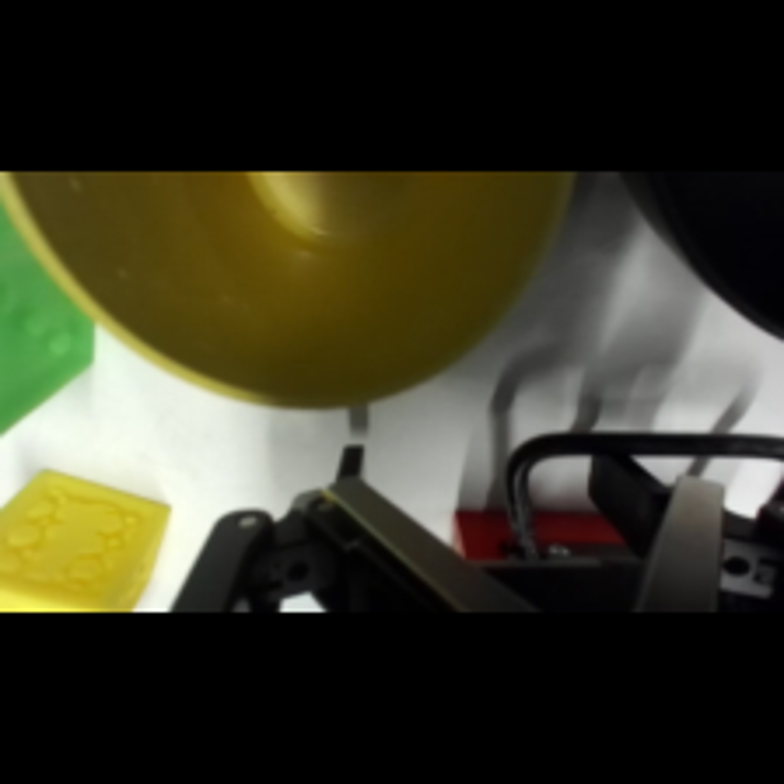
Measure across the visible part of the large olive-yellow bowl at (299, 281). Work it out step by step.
Actual size ≈ 7.0 cm
Opposite edges: (64, 288), (519, 288)
Size in pixels = 519 - 64 = 455 px
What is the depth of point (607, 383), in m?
0.17
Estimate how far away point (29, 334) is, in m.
0.12
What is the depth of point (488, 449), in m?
0.18
